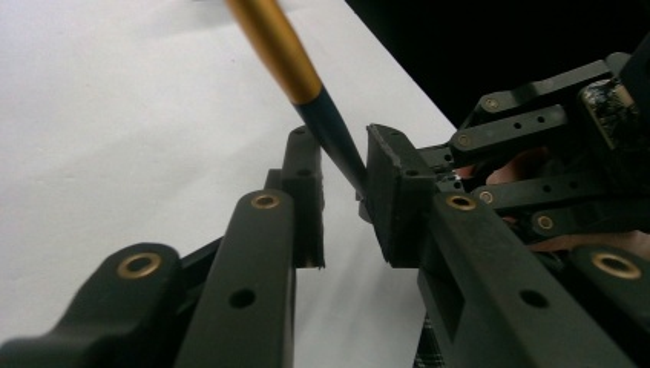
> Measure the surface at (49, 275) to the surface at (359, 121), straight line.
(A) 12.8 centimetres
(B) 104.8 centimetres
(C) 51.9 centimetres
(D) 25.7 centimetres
D
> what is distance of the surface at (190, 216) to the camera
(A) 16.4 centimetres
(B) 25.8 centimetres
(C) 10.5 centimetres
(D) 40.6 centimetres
A
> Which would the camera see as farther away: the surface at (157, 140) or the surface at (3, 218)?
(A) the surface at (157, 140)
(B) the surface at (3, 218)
A
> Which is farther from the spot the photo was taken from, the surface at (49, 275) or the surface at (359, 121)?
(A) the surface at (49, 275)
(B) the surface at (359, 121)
B
